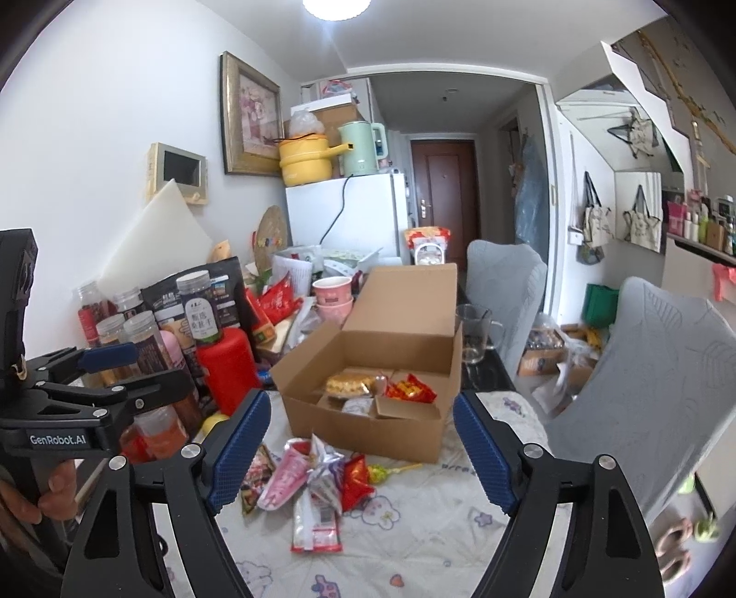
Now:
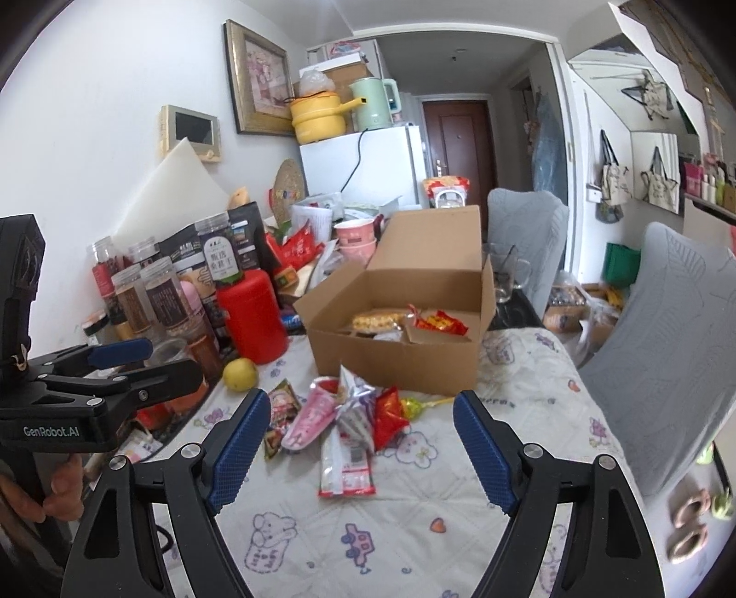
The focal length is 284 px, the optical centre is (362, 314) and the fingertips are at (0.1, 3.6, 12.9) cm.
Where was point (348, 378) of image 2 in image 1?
[319, 446]
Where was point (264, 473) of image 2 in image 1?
[242, 526]
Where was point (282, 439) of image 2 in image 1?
[258, 498]
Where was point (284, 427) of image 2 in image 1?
[260, 487]
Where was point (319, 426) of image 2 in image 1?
[292, 488]
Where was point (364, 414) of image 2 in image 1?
[332, 482]
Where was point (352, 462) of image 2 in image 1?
[322, 522]
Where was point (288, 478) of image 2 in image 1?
[264, 532]
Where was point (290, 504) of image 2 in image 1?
[266, 556]
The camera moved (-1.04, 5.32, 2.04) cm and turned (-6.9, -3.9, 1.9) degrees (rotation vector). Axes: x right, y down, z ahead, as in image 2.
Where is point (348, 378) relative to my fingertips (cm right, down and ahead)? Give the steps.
Match in image 1: (319, 446)
Lens distortion: too large to triangulate
Depth: about 33.7 cm
Right of the camera: about -1.7 cm
Down from the camera: about 7.8 cm
From the fingertips = (right, down, depth) - fingertips = (-1.7, 7.8, 33.7) - (0.1, 3.6, 12.9) = (-1.8, 4.2, 20.8) cm
Between the fingers? no
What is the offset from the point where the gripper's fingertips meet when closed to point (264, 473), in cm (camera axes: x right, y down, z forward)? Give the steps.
Match in image 1: (242, 526)
Lens distortion: too large to triangulate
Depth: about 27.8 cm
Right of the camera: about -11.4 cm
Down from the camera: about 18.5 cm
From the fingertips = (right, down, depth) - fingertips = (-11.4, 18.5, 27.8) - (0.1, 3.6, 12.9) = (-11.5, 14.9, 14.9) cm
Between the fingers? no
